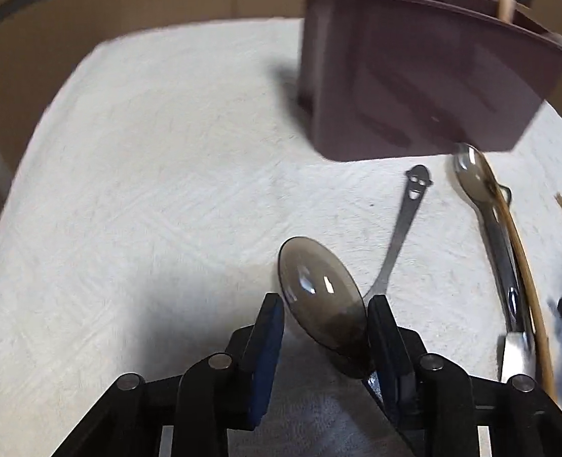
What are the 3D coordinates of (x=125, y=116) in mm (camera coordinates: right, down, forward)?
(-117, -80, 201)

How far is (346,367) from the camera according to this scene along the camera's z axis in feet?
0.375

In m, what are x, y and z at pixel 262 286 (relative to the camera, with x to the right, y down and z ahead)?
(-0.008, 0.025, 0.135)

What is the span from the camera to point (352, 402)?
0.107m

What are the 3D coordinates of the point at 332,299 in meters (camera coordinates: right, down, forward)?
(0.021, 0.029, 0.125)

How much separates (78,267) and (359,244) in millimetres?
144

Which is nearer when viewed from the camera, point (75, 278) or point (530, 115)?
point (75, 278)

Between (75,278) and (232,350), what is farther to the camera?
(75,278)

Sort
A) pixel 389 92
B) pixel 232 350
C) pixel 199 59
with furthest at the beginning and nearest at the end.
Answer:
pixel 199 59, pixel 389 92, pixel 232 350

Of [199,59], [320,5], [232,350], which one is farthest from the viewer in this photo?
[199,59]

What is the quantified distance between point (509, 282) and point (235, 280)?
5.39 inches

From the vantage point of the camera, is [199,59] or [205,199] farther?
[199,59]

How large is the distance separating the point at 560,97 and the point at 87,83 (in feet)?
1.925

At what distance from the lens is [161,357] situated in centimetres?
11.5

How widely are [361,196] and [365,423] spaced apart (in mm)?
114

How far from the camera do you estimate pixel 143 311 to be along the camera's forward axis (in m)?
0.126

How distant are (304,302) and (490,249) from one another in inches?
4.34

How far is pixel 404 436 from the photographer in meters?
0.096

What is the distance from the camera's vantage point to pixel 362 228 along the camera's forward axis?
0.152 meters

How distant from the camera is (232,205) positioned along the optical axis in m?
0.158

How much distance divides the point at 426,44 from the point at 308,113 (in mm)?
97

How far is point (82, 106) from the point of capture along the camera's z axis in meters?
0.210

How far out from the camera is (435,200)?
0.538ft
